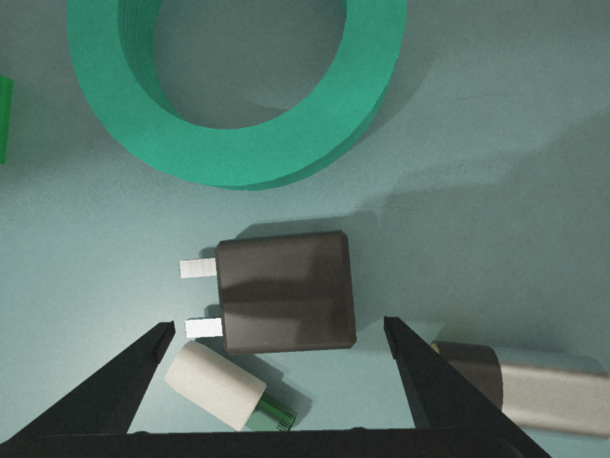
Question: gripper to the roll of tape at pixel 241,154 move?? left right up down fwd back
Answer: 13mm left; 49mm up; 22mm forward

Question: Exercise: find the lateral displacement from the fingertips to the plug at pixel 226,390.
Answer: 20mm left

Question: Lining up with the battery — what's the left/right and up/down move for the gripper?
Answer: 78mm right; 15mm down

Question: What would it take, sideways and vertically, for the arm to point at the spot at 368,377?
Answer: 32mm right; 33mm down

Question: How far in front of the end effector tip, along its axis, is the plug at pixel 226,390?
Answer: 6mm

